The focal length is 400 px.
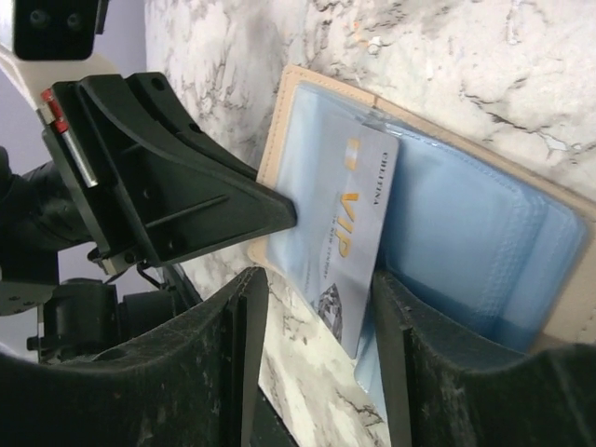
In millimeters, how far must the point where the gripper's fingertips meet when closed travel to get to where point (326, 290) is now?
23

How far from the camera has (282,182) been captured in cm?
19.4

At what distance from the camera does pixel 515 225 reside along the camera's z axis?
0.311 feet

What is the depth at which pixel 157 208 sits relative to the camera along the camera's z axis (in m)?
0.22

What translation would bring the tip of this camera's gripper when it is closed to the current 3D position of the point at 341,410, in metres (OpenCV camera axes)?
(0.013, 0.069, 0.042)

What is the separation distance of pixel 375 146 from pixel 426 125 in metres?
0.02

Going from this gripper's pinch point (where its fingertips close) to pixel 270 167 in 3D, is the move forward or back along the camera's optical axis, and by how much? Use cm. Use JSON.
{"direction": "forward", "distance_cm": 4.9}

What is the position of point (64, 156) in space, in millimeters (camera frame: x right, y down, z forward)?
(-113, -33, 207)

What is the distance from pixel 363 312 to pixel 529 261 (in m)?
0.07

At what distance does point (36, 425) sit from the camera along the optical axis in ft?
0.14

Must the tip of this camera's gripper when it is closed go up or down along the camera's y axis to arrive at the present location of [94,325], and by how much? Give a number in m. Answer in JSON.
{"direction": "down", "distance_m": 0.084}

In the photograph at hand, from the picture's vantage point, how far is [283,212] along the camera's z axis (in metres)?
0.19

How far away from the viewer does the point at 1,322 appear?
0.39m

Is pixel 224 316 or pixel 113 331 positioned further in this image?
pixel 113 331

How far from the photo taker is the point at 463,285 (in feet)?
0.36

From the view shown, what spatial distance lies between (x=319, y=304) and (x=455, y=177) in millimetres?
90

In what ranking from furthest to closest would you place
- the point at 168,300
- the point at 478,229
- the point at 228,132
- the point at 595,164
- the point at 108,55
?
the point at 108,55, the point at 168,300, the point at 228,132, the point at 478,229, the point at 595,164

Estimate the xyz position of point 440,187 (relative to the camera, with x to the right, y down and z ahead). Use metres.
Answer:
(0.042, -0.010, 0.114)

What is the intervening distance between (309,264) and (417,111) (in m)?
0.08

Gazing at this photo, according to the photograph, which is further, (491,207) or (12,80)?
(12,80)

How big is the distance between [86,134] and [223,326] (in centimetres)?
15.3

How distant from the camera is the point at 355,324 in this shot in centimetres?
15.3

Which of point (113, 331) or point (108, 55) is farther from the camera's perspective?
point (108, 55)

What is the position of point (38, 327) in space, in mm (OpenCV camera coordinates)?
(-248, 100, 407)

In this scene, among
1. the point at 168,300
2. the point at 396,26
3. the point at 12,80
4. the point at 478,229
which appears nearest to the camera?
the point at 478,229

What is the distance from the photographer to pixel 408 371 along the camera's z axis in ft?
0.26

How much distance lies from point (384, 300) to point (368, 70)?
0.294 ft
